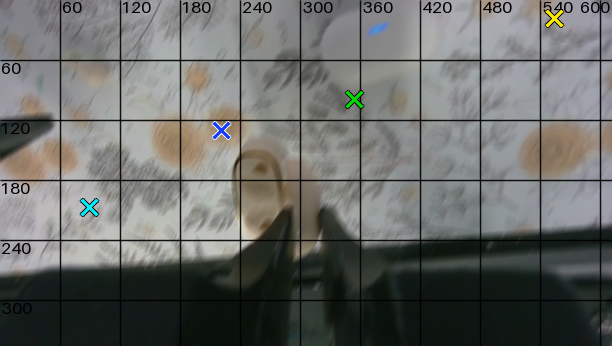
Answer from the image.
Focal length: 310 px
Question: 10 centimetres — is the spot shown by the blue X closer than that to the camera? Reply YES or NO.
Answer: NO

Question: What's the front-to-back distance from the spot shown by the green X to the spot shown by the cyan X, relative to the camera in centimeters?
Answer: 6.8 centimetres

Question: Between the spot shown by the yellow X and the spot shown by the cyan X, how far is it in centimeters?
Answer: 36.4 centimetres

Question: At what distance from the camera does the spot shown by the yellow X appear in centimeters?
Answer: 17.2 centimetres

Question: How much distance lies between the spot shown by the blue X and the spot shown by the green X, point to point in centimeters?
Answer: 9.7 centimetres

